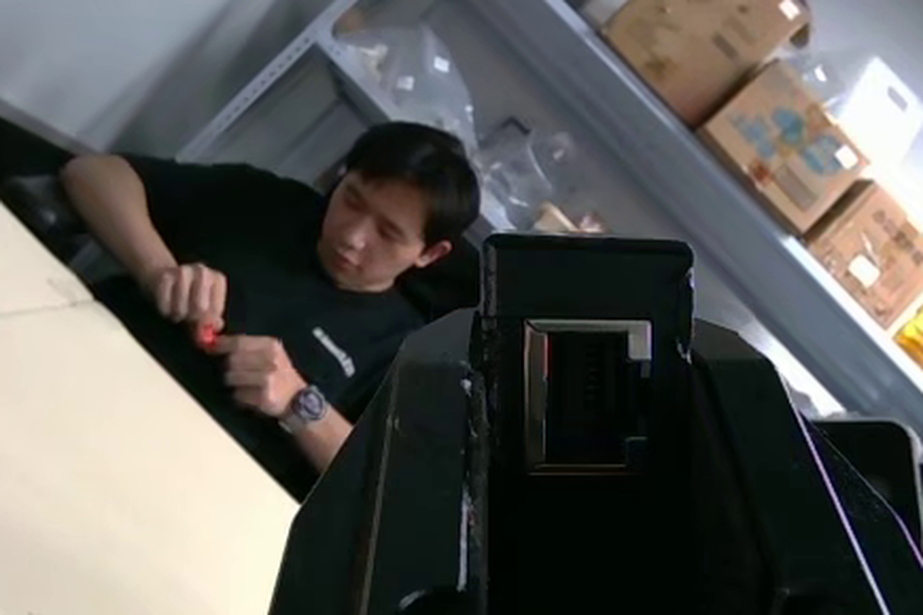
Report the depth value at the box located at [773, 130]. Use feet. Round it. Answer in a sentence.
In camera coordinates, the box located at [773, 130] has a depth of 5 feet.
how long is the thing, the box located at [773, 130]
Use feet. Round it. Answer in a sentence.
From one end to the other, the box located at [773, 130] is roughly 1 foot.
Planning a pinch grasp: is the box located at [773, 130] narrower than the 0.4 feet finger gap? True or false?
False.
